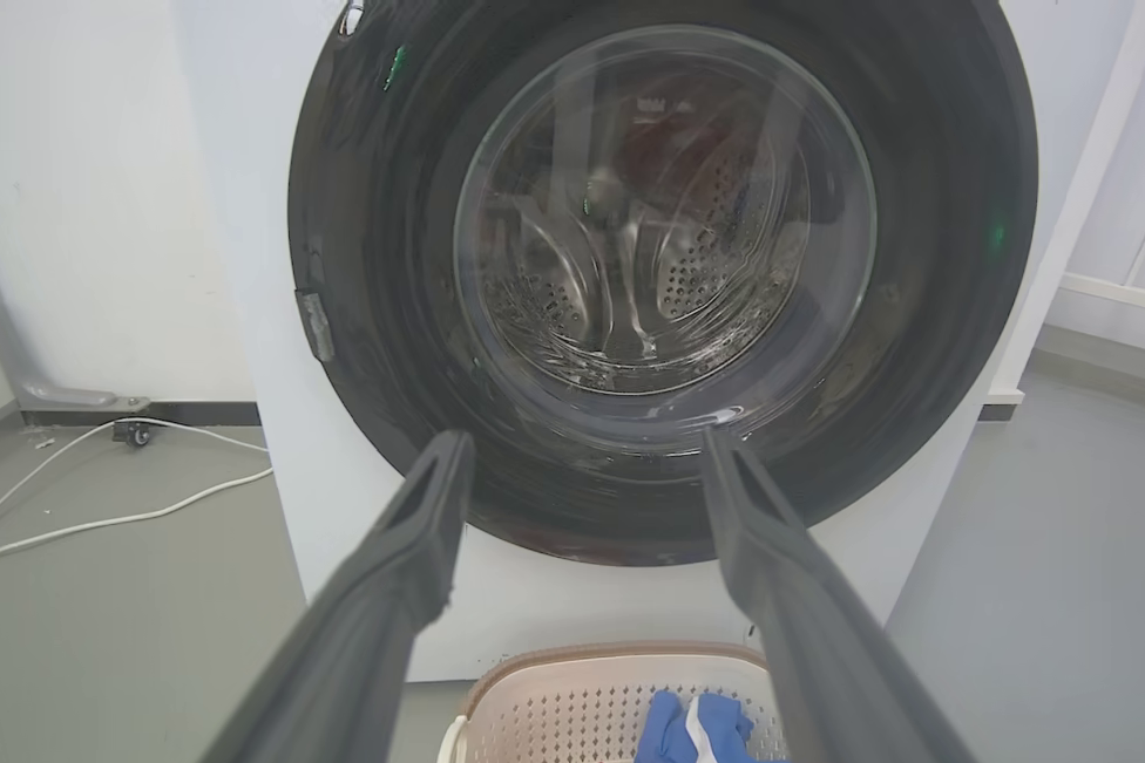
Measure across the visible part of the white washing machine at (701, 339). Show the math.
Physical span ≈ 55.1 cm
Edge pixels: (246, 339), (997, 339)
Apparent span = 997 − 246 = 751 px
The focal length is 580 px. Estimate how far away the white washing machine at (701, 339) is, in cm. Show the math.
Depth = focal length × physical span ÷ apparent span = 580 × 55.1 ÷ 751 = 42.6 cm
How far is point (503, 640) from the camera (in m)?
0.590
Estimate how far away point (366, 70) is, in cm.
31.6
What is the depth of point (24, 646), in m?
0.647
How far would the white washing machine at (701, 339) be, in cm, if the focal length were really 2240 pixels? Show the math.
Depth = focal length × physical span ÷ apparent span = 2240 × 55.1 ÷ 751 = 164.3 cm
